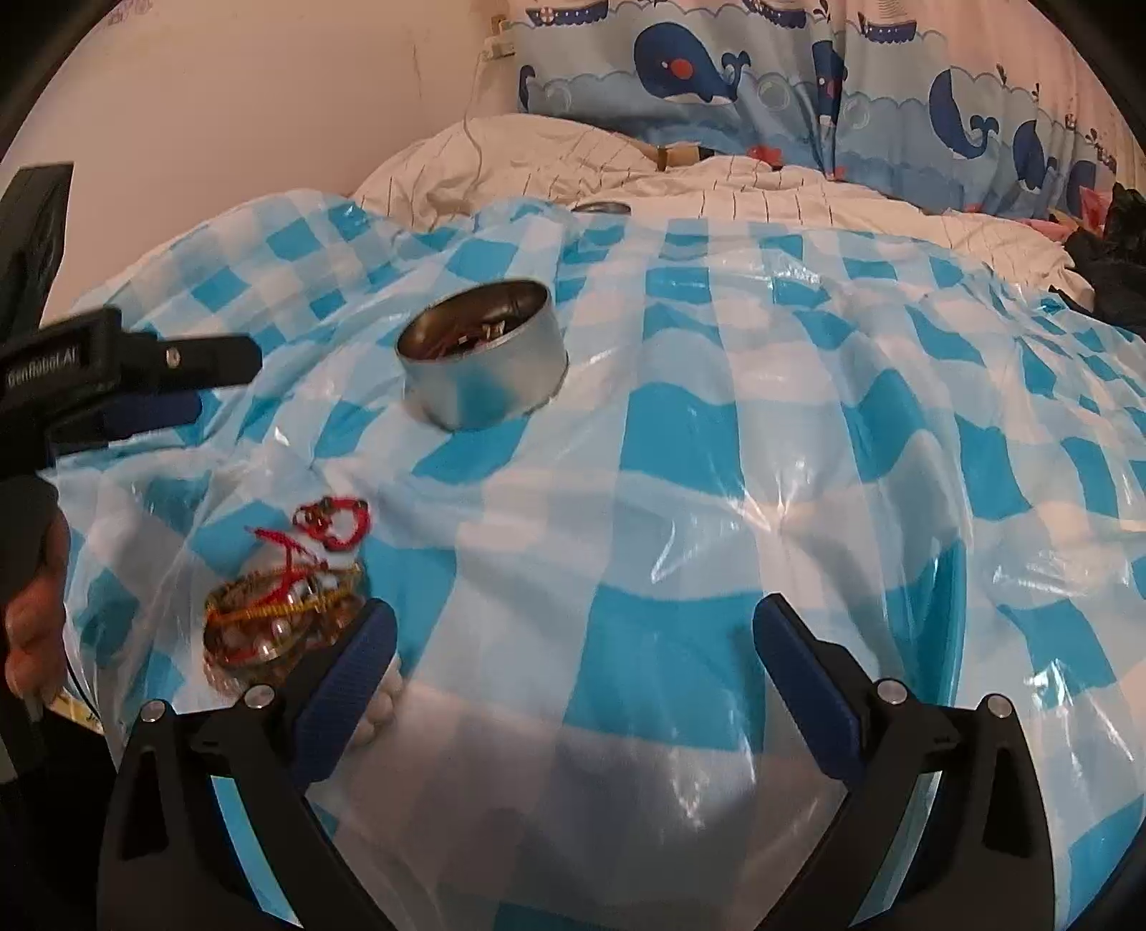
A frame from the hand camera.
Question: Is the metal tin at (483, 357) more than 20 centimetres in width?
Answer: no

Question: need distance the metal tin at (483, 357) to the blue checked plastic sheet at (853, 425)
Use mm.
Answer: approximately 185 millimetres

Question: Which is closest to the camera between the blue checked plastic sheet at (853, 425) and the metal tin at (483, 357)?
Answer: the blue checked plastic sheet

